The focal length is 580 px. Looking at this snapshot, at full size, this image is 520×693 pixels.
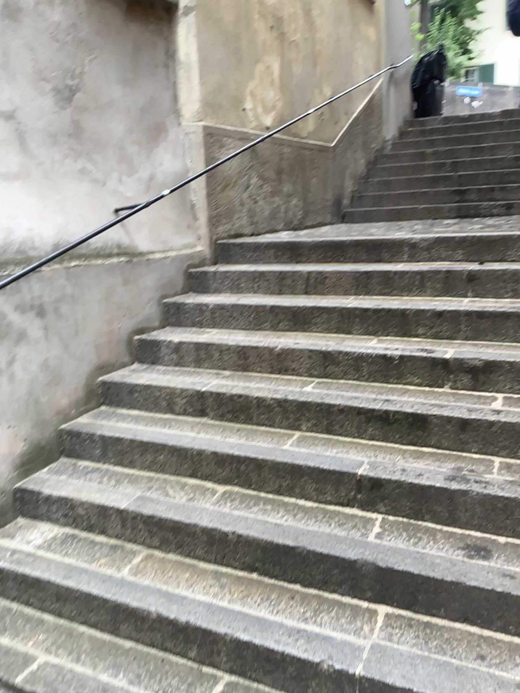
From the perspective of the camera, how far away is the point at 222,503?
2.33 meters

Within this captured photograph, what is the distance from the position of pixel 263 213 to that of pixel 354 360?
2119 mm

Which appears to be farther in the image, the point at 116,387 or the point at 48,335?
the point at 116,387

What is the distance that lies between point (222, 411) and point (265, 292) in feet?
3.19

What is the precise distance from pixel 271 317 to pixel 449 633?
1.94 meters

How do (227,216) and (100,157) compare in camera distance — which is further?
(227,216)

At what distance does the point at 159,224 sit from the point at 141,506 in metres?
1.89

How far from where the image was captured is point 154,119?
363 cm

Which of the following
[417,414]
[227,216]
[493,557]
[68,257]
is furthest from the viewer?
[227,216]

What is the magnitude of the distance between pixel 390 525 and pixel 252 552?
514mm

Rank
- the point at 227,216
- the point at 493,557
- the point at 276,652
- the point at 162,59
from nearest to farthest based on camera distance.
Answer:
the point at 276,652 → the point at 493,557 → the point at 162,59 → the point at 227,216

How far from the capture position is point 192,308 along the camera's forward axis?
351 cm

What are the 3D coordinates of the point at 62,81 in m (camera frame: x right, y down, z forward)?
(-1.03, -1.35, 3.02)

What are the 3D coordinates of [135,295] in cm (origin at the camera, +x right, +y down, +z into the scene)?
(-72, -26, 338)

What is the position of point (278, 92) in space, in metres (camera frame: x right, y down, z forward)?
(0.17, -2.07, 4.86)

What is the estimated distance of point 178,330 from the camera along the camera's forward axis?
3.27 m

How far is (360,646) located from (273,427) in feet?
3.48

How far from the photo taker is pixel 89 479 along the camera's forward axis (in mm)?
2607

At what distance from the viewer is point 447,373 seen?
2.64 m

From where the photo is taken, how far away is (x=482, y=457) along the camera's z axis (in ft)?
7.17

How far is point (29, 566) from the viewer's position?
89.3 inches

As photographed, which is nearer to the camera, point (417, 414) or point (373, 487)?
point (373, 487)

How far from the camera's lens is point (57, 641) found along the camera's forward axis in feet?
6.77
